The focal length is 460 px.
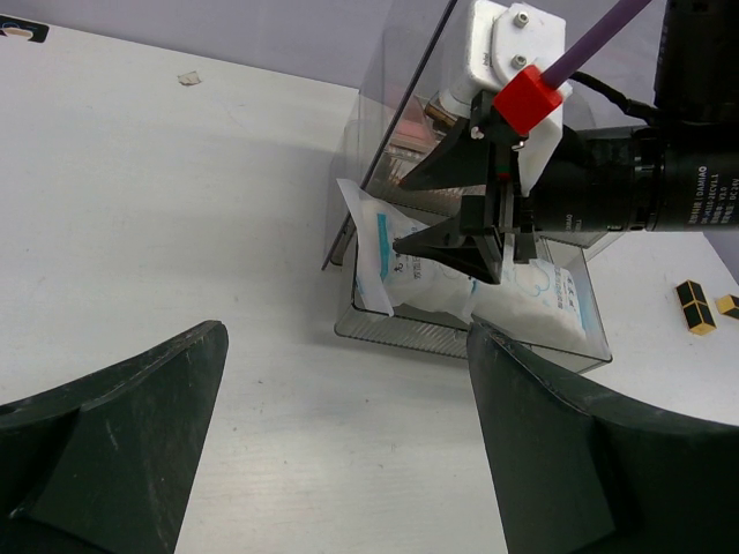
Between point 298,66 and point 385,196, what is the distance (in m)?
0.321

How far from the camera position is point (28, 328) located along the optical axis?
342 mm

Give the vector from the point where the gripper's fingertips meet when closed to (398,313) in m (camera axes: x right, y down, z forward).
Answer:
(0.038, 0.011, 0.240)

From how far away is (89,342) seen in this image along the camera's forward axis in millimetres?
351

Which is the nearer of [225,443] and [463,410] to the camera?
[225,443]

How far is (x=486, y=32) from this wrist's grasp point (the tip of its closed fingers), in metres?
0.132

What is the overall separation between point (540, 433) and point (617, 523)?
0.024 m

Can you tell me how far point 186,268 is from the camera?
0.412 meters

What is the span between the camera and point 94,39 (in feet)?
1.728

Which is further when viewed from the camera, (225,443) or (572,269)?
(572,269)

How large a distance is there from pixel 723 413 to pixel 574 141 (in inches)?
20.08

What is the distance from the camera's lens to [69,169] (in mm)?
426

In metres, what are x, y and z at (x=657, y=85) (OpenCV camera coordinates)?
(0.142, -0.093, 0.214)

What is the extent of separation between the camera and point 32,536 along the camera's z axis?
6.9 cm

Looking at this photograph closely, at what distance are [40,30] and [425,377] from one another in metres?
0.570

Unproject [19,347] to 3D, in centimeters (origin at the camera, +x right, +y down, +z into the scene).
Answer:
(-25.4, 4.9, 33.3)

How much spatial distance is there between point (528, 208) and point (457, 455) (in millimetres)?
260

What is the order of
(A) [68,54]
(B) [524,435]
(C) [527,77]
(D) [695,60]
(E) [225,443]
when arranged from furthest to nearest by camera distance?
1. (A) [68,54]
2. (E) [225,443]
3. (D) [695,60]
4. (C) [527,77]
5. (B) [524,435]

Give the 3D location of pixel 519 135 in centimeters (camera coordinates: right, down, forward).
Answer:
(6.7, -6.2, 19.2)

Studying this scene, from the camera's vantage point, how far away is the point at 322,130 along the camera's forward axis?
576 mm

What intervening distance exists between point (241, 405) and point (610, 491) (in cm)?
33.6

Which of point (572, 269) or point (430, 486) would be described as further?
point (572, 269)

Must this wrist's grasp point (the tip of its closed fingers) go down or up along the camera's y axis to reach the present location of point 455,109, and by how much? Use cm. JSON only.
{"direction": "up", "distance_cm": 9.1}

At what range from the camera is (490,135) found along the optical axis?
0.645 feet

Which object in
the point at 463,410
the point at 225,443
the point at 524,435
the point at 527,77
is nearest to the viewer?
the point at 524,435

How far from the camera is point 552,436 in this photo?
8.2 cm

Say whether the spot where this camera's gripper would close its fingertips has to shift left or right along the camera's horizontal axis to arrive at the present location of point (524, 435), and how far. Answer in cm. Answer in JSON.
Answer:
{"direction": "right", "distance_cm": 4.1}
